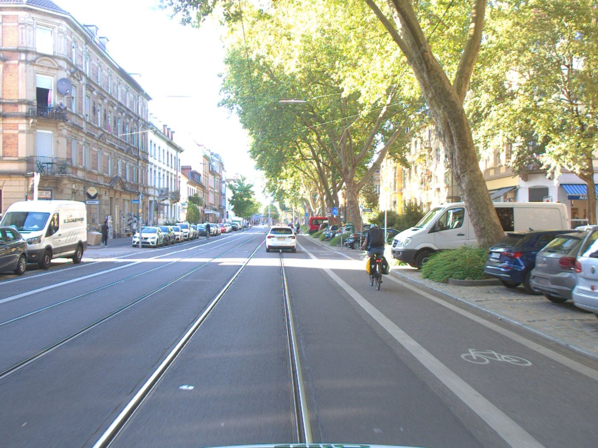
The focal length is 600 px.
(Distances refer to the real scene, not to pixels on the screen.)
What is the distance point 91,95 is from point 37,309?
4024 centimetres

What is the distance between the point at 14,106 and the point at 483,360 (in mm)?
39619

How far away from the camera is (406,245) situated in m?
20.4

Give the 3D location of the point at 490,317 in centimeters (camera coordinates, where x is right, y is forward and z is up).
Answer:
(355, 1128, -166)

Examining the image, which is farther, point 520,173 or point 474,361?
point 520,173

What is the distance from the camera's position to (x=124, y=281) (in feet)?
54.7

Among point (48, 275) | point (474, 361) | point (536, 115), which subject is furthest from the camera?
point (536, 115)

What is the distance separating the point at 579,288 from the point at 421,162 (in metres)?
58.9

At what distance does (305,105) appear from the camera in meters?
42.2

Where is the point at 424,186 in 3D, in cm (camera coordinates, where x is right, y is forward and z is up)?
(1453, 7008, 411)

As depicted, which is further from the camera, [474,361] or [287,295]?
[287,295]

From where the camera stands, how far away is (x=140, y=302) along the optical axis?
12.0 meters

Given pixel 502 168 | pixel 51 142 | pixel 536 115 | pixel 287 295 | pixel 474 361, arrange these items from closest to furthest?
pixel 474 361
pixel 287 295
pixel 536 115
pixel 51 142
pixel 502 168

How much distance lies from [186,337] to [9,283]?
34.7 feet

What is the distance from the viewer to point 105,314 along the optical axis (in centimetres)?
1044

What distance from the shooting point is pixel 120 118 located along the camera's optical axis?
2255 inches

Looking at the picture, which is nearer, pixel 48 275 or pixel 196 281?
pixel 196 281

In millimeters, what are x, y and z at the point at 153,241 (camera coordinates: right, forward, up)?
(-10364, 42735, -1183)

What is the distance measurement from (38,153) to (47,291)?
28.9 meters

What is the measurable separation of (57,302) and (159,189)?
215 ft

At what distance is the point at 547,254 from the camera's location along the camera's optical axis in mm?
12008

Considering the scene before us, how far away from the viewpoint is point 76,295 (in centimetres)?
1327

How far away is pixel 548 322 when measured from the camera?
10126mm
